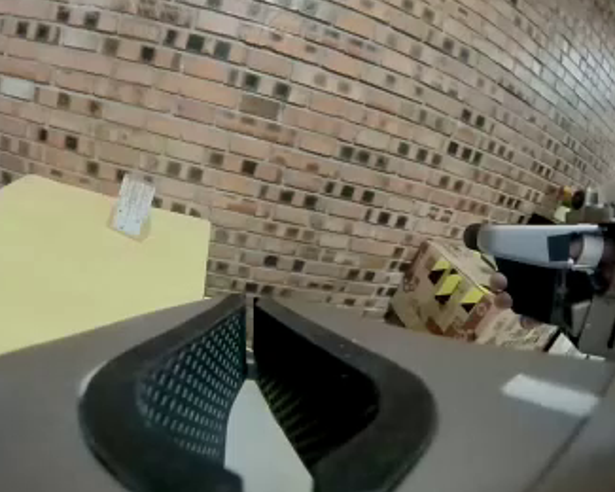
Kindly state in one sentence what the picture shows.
The picture shows a black gripper above a grey surface in front of a brick wall, with a pale yellow object on the left and a cardboard box and equipment on the right.
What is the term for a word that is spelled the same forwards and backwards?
A palindrome.
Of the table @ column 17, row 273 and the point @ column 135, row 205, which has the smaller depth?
The table.
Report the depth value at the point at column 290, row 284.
Approximately 1.063 m.
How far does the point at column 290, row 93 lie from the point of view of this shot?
Approximately 0.708 m.
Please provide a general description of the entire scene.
The view looks across a grey surface towards a brick wall, with two black gripper fingers in the foreground. A large pale yellow object with a small printed label stands on the left. On the right are a cardboard box with yellow and black markings and some partly visible equipment.
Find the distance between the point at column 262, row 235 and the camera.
Approximately 0.925 m.
